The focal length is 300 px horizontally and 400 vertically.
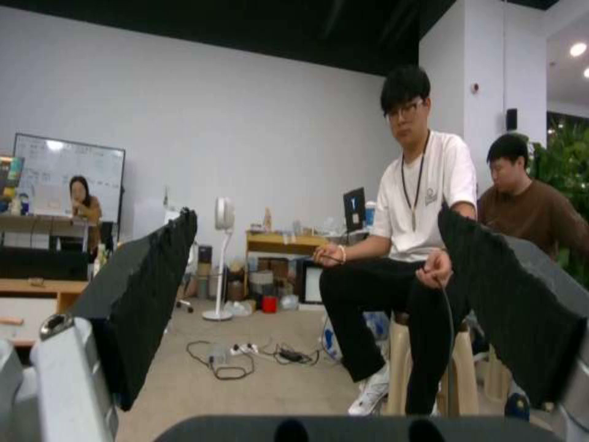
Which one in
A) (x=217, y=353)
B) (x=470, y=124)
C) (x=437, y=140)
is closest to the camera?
(x=437, y=140)

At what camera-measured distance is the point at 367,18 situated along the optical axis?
5.369m

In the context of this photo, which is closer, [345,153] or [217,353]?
[217,353]

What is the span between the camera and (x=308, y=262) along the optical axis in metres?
4.076

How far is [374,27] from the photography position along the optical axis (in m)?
5.457

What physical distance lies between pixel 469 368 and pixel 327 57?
4.871 m

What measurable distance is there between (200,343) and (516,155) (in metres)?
2.425

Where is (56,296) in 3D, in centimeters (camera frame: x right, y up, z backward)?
(-138.9, -35.7, -171.8)

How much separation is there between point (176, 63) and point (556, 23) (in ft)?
18.029

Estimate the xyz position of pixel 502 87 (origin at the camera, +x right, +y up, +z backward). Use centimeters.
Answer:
(279.1, 129.2, -406.3)

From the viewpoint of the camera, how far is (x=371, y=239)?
1.450 m

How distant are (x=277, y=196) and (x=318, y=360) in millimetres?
2884

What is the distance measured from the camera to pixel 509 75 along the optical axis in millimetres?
4077

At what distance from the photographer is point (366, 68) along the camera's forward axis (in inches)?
212.07

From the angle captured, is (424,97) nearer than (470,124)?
Yes

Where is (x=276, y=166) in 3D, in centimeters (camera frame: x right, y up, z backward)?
(-32.7, 60.2, -492.5)

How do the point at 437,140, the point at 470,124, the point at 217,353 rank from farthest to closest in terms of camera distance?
the point at 470,124
the point at 217,353
the point at 437,140

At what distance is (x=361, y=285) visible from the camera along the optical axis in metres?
1.306

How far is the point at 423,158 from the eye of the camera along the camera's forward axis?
4.067ft

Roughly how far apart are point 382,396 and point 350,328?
0.796 ft

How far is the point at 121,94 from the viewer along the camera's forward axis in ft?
15.058

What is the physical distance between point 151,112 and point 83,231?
6.841 feet

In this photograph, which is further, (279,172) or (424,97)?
(279,172)
